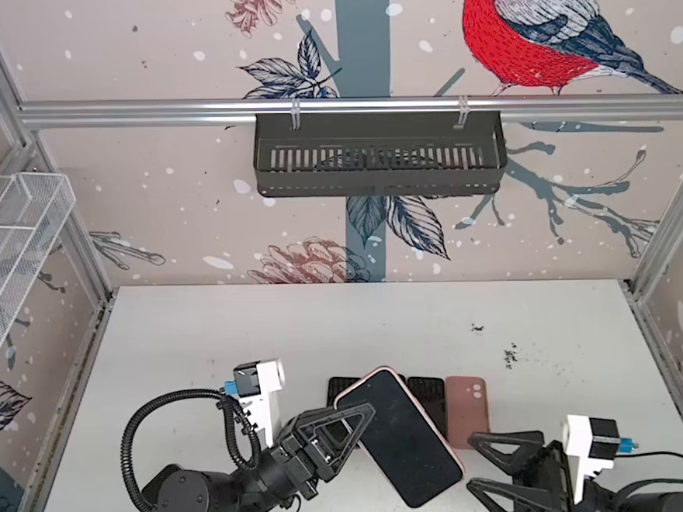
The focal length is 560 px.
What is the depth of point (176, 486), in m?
0.532
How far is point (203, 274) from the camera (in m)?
1.267
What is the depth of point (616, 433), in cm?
53.5
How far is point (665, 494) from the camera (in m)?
0.541
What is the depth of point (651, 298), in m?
1.272
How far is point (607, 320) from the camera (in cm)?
119.6
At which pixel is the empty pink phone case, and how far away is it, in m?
(467, 398), 1.061 m
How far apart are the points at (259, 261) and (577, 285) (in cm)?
71.1
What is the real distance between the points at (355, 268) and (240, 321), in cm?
28.1
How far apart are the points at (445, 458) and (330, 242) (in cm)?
72.9
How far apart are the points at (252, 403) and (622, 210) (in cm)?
93.2
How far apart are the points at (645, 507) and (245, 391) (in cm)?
41.0
